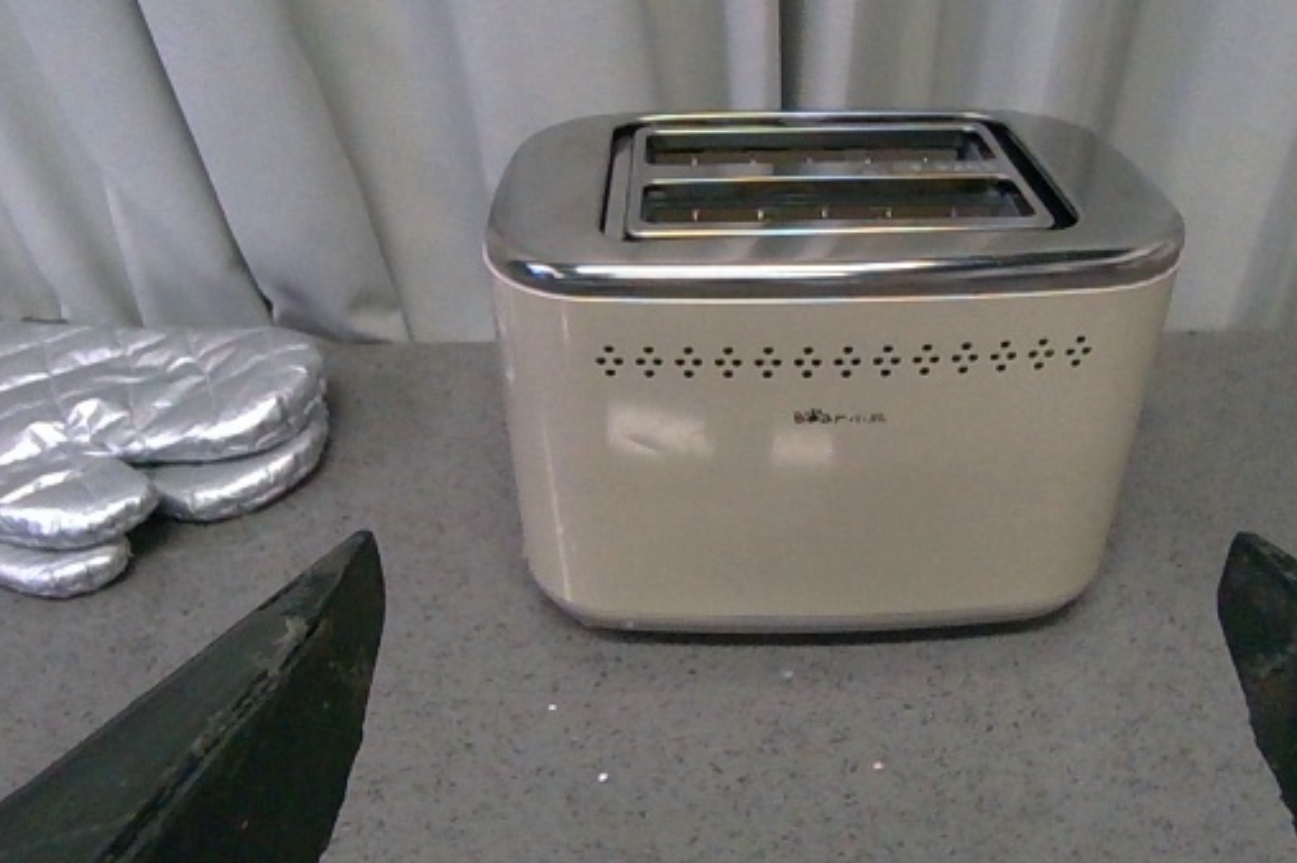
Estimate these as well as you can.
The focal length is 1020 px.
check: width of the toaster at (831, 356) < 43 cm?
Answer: yes
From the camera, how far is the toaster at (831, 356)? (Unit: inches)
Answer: approx. 13.5 in
